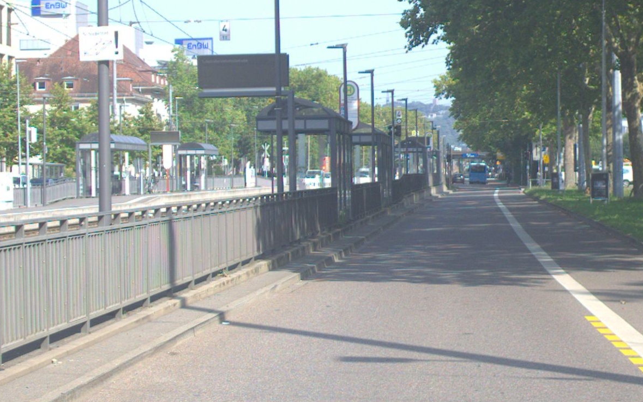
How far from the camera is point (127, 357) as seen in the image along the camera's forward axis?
48.3 ft

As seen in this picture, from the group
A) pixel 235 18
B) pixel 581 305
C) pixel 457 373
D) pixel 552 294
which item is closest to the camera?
pixel 457 373

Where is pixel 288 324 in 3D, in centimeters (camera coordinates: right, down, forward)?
(-34, 128, 1954)

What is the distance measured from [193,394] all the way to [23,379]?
1211 millimetres

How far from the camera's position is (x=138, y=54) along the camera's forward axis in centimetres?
1690

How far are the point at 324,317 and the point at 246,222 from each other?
421 cm

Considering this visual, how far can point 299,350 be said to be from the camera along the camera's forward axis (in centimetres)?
1649

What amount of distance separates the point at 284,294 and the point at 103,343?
849 centimetres

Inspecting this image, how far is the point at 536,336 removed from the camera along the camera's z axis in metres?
18.3

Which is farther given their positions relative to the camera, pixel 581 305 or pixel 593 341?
pixel 581 305

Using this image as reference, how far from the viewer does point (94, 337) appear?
609 inches

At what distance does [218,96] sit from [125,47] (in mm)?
17403

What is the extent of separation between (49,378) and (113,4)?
513 cm

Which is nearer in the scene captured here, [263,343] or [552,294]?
[263,343]

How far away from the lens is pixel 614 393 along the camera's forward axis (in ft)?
44.5

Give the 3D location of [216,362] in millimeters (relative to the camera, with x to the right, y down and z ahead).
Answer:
(-873, 1329, 15512)

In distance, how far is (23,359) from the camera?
12.7 m

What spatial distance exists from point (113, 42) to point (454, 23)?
3868 centimetres

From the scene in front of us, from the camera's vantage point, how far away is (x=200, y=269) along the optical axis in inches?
799

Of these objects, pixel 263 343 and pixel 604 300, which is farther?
pixel 604 300

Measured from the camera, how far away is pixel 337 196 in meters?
38.8

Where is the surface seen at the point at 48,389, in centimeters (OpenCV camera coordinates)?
(-182, 125, 1253)

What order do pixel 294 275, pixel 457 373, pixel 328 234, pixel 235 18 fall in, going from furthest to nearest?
pixel 235 18, pixel 328 234, pixel 294 275, pixel 457 373
